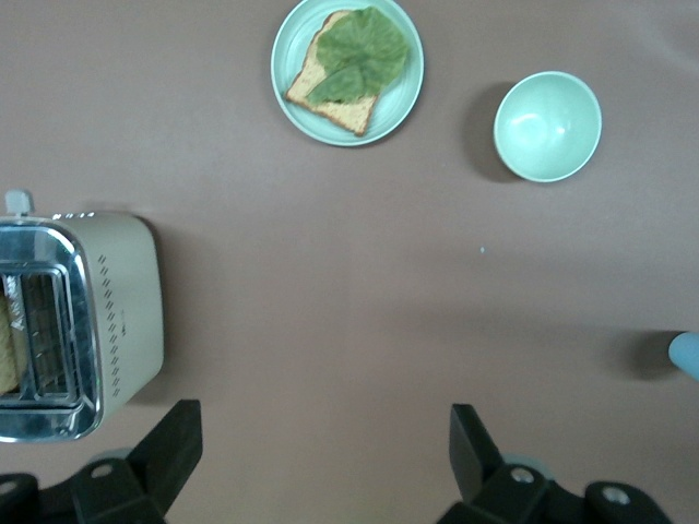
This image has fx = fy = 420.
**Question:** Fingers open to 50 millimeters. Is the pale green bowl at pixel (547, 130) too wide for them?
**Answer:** Yep.

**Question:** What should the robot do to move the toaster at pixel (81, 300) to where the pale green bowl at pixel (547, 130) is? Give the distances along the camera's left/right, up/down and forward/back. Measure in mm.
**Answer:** Right by 553 millimeters, up by 222 millimeters, forward by 127 millimeters.

